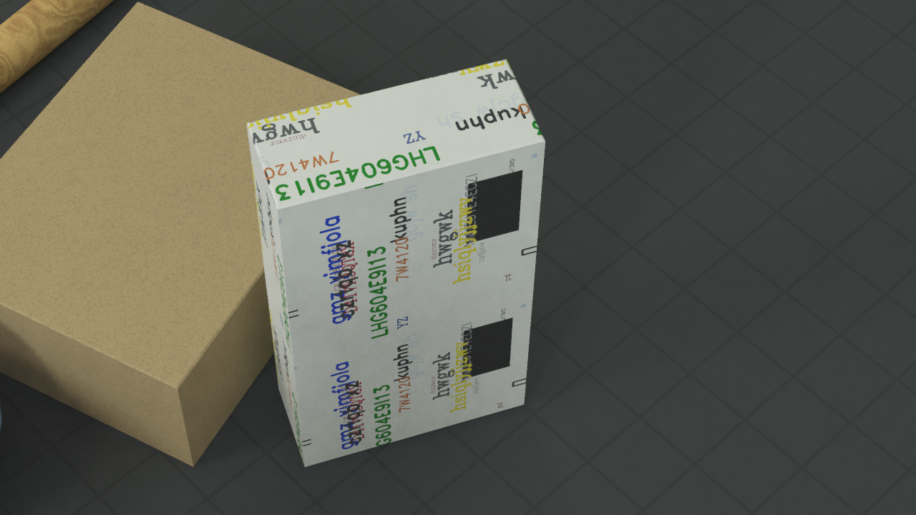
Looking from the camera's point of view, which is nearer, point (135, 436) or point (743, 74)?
point (135, 436)

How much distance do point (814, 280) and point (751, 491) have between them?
0.113 meters

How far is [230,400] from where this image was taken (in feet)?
2.549

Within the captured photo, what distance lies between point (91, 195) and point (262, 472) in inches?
5.30

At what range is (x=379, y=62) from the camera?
90.1 centimetres

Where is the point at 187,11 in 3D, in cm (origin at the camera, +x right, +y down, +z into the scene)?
(-13.3, -12.1, 91.9)

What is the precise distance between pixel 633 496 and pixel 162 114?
0.256 meters

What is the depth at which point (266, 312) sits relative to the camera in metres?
0.774

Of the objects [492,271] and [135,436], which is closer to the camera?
[492,271]

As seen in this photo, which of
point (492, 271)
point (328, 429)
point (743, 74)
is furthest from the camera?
point (743, 74)

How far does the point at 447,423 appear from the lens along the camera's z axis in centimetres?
78.0

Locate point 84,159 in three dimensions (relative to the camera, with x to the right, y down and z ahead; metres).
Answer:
(-0.157, -0.041, 0.784)

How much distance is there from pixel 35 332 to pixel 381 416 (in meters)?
0.142

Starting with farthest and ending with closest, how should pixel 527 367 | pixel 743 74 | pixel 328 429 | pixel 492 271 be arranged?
pixel 743 74
pixel 527 367
pixel 328 429
pixel 492 271

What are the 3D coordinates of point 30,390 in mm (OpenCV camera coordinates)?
(-181, 56, 790)

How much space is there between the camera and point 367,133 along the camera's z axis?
2.122 feet

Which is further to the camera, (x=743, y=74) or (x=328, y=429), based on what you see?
(x=743, y=74)

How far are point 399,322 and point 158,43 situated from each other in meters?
0.199

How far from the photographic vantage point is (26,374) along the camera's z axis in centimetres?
78.2

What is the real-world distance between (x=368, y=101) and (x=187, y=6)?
293mm

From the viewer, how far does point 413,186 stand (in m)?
0.642

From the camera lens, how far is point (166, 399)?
28.80 inches

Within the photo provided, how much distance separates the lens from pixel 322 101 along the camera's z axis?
805mm
